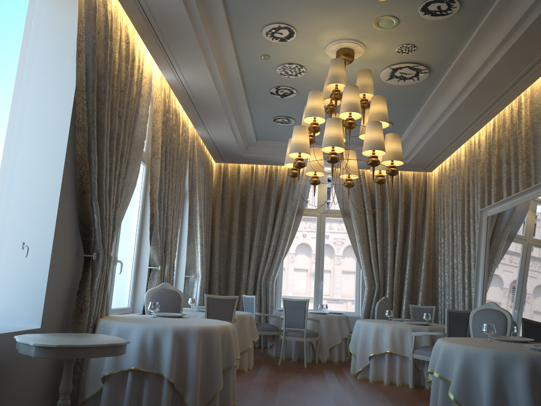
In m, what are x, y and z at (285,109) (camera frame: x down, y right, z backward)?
(-1.63, 0.26, -8.15)

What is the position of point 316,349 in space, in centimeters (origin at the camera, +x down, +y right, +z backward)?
(257, 80, -820)

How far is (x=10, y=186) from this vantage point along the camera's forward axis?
14.2ft

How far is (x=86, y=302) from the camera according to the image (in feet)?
14.7

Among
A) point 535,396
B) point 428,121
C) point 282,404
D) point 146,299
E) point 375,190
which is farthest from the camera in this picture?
point 375,190

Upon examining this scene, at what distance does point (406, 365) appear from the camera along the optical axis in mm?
6697

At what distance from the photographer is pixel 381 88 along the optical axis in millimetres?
7106

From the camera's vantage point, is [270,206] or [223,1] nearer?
[223,1]

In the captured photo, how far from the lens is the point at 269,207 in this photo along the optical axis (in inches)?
420

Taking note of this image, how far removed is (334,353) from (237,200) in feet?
13.2

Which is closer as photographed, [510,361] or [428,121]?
[510,361]

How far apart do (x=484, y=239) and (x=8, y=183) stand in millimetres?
6347

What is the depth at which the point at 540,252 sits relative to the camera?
17.8 feet

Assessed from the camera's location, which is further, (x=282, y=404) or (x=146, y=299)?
(x=146, y=299)

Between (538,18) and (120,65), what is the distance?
439 cm

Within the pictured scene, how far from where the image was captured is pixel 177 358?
432 centimetres

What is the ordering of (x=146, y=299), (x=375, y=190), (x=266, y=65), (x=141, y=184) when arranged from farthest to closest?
1. (x=375, y=190)
2. (x=141, y=184)
3. (x=266, y=65)
4. (x=146, y=299)

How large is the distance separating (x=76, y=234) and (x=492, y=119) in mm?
6275

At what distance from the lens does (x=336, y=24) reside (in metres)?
5.51

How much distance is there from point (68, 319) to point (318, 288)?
690 cm

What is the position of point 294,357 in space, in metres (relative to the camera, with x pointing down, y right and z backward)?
(2.78, 0.43, -8.43)

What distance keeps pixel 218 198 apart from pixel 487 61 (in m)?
6.51

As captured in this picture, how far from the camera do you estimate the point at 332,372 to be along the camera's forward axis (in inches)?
289
